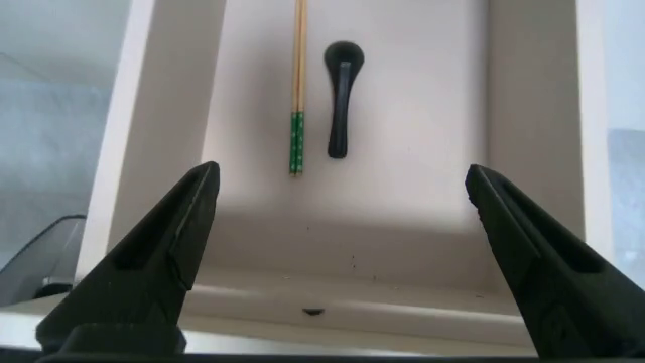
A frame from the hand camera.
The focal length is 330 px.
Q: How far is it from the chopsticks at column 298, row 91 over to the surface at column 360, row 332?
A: 28.5 centimeters
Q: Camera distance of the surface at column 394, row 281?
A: 35.1 centimeters
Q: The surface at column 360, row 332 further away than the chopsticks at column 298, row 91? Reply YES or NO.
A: NO
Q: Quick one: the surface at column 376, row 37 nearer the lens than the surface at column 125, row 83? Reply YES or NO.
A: NO
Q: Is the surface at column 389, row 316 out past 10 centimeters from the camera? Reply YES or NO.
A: YES
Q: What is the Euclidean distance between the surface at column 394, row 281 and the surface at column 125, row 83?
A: 30.8 centimeters
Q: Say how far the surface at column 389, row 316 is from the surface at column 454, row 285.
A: 15.1 centimeters
